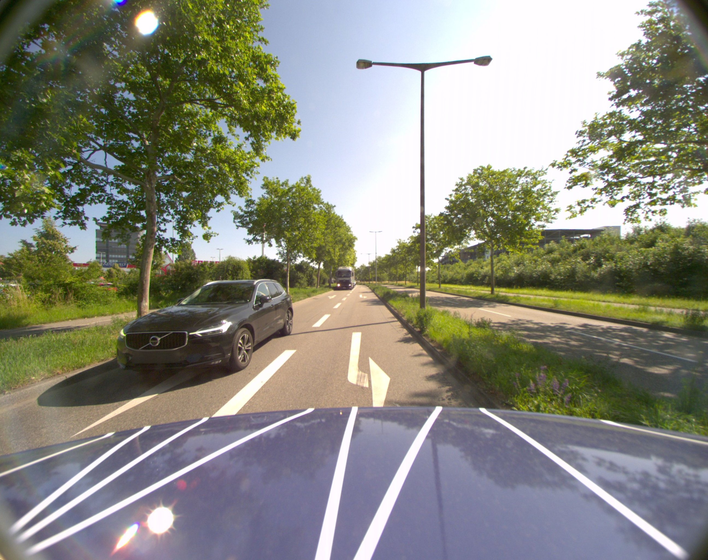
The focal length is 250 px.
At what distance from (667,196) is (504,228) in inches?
335

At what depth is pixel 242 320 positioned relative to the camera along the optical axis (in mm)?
4667

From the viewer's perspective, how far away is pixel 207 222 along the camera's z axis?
1044cm

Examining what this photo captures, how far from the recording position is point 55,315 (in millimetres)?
10496

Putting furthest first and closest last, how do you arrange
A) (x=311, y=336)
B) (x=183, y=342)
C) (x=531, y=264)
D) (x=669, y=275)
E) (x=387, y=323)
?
(x=531, y=264) → (x=669, y=275) → (x=387, y=323) → (x=311, y=336) → (x=183, y=342)

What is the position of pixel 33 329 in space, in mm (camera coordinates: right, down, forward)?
(-12156, 1774, 9390)

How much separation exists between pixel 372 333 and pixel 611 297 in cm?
2120

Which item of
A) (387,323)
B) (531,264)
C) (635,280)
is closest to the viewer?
(387,323)

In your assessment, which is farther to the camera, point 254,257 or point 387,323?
point 254,257

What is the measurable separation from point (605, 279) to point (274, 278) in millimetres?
36683

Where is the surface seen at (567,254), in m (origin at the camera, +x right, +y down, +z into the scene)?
(27.99, -3.69, 32.86)

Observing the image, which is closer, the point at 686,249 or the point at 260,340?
the point at 260,340

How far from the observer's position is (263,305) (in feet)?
17.5

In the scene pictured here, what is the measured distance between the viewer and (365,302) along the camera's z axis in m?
18.8

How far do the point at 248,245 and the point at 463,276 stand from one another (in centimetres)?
4926

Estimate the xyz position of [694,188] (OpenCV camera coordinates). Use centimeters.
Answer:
(1334, -371, 978)

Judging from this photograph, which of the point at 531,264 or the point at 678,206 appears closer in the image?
the point at 678,206

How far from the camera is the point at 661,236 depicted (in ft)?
74.0

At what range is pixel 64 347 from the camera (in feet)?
16.7

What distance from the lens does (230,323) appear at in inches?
168

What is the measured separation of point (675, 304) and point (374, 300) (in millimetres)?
17724

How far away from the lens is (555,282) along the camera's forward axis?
2917 cm

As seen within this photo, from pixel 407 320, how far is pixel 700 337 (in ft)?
26.4
